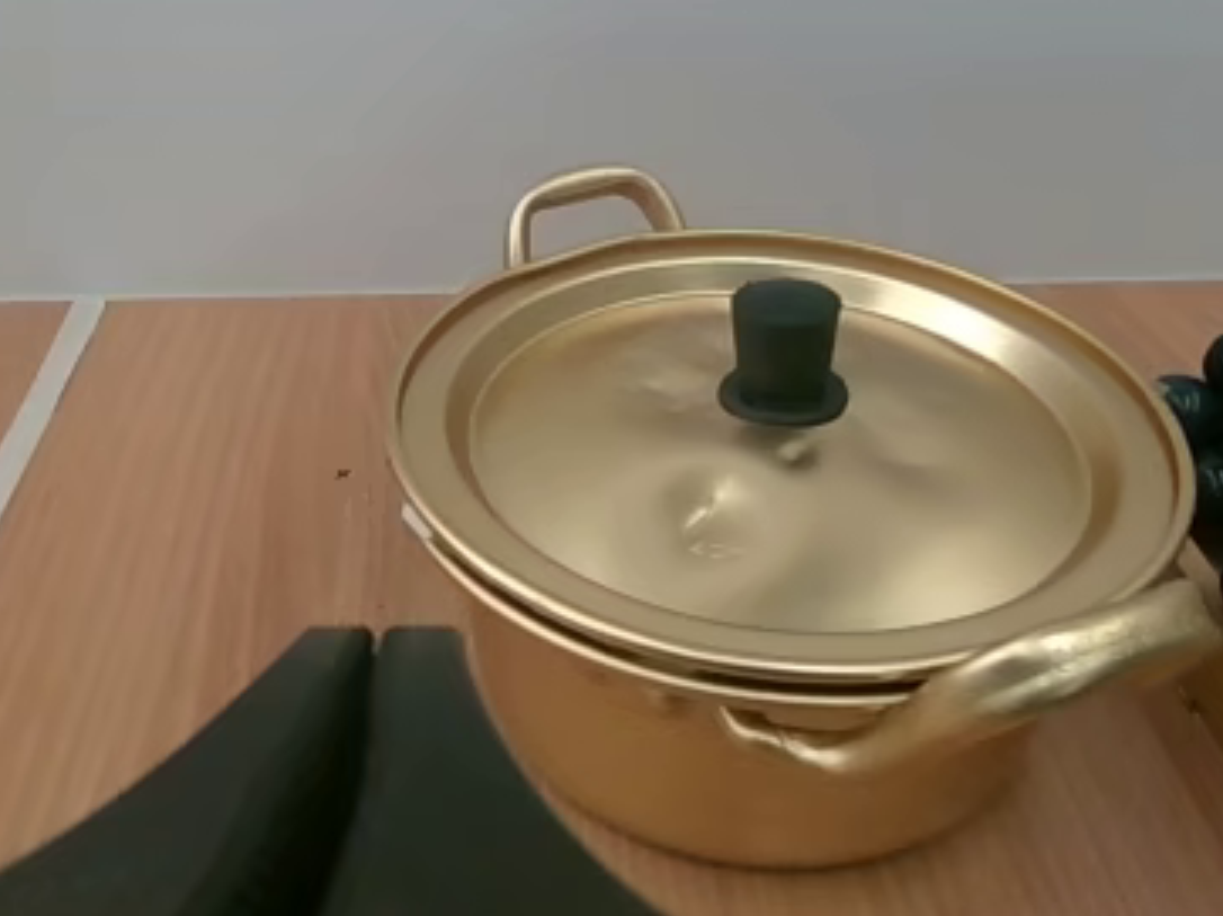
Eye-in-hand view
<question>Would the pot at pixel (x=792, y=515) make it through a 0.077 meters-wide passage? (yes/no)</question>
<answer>No.</answer>
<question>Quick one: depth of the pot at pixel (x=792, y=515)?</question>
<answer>Roughly 25.9 centimeters.</answer>
